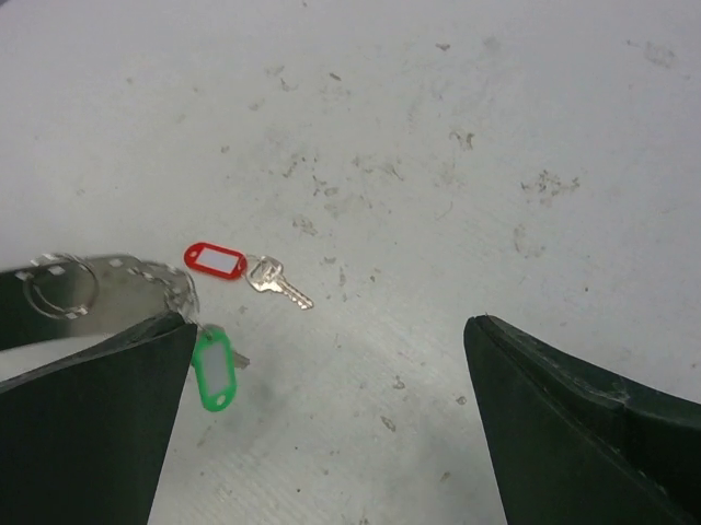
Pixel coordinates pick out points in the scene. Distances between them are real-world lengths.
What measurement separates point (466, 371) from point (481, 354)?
0.163m

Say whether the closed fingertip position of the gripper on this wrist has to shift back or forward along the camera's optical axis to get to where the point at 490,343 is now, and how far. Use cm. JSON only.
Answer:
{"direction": "back", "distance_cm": 2.3}

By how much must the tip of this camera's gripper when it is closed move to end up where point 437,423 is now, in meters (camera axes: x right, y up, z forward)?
(0.058, -0.076, 0.128)

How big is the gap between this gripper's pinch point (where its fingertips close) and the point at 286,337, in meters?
0.168

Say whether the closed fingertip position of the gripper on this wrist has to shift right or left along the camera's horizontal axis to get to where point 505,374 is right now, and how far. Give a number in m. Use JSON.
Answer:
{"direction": "right", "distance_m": 0.045}

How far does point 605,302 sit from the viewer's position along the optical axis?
29.3 centimetres

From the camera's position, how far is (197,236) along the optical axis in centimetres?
35.1

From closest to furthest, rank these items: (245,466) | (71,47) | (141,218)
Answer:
(245,466)
(141,218)
(71,47)

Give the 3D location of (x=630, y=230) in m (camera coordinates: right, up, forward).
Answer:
(0.180, 0.021, 0.309)

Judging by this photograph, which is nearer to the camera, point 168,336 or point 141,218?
point 168,336

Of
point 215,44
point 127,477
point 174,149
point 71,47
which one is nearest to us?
point 127,477

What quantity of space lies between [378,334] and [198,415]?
0.125 m

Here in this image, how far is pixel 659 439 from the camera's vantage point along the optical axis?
6.2cm

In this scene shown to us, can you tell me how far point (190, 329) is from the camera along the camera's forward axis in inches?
5.80

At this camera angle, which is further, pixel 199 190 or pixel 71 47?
pixel 71 47

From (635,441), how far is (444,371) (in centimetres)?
22.7

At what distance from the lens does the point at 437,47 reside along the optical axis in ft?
1.292

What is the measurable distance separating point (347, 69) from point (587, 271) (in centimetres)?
24.6

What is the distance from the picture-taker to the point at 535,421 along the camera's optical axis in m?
0.099

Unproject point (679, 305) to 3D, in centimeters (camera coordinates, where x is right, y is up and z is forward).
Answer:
(19.6, -2.6, 28.6)

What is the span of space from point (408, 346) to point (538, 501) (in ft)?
0.656

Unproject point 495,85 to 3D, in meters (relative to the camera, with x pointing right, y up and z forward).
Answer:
(0.112, 0.137, 0.370)

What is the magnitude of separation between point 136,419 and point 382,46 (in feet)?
1.231

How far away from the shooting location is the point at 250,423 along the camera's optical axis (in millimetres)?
291

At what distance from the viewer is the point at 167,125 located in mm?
401

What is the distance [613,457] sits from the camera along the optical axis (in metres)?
0.071

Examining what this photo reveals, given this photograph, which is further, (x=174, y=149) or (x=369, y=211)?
(x=174, y=149)
